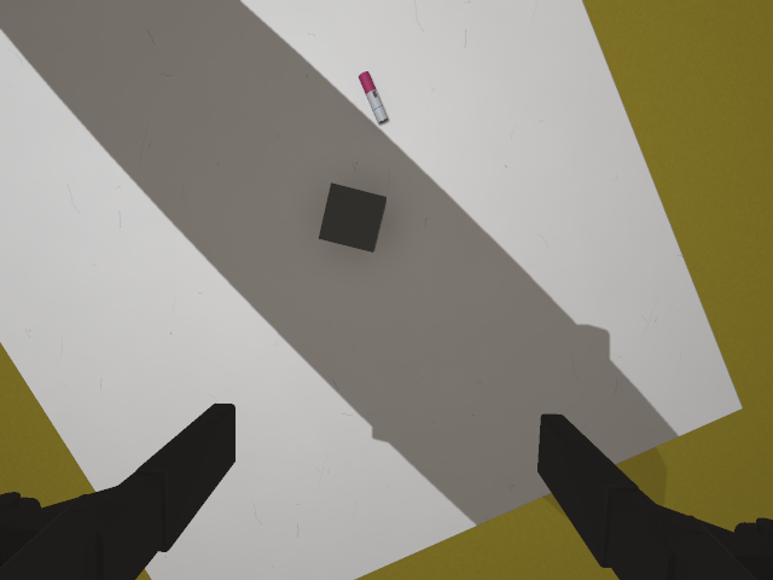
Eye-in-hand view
In a straight line, how far is the battery from the fingertips in millimetres? Digits only.
=> 321
In a straight line, how far is pixel x=96, y=236 from the fingertips in millimetres? Digits only.
=> 395
In a straight line, how far is the cube from the fingertips in millimetres? Digits only.
=> 240
In a straight line, how far is pixel x=553, y=248 from the fingertips in millimetres? Digits only.
=> 320
